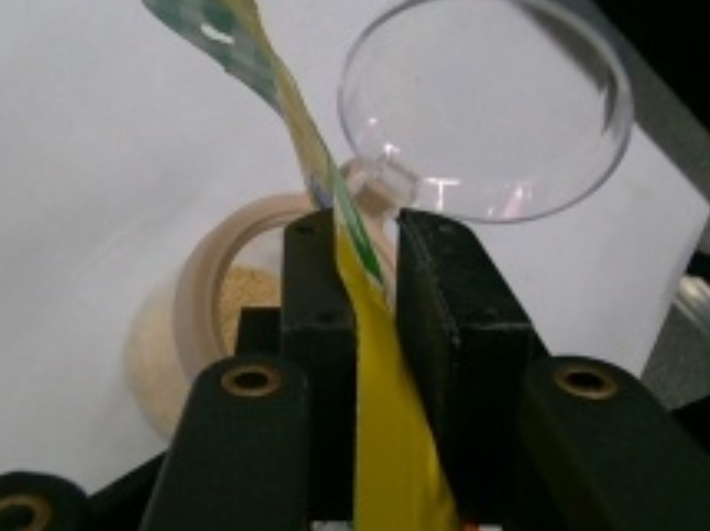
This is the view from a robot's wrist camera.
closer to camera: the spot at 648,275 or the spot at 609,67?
the spot at 609,67
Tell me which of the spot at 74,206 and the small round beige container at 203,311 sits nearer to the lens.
the small round beige container at 203,311
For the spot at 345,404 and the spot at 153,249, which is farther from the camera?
the spot at 153,249
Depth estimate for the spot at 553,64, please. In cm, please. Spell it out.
nineteen centimetres
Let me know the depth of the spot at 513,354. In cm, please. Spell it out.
eight centimetres
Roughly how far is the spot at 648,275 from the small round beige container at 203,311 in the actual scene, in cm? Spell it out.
thirty-one centimetres
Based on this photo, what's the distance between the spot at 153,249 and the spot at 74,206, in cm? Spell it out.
four centimetres
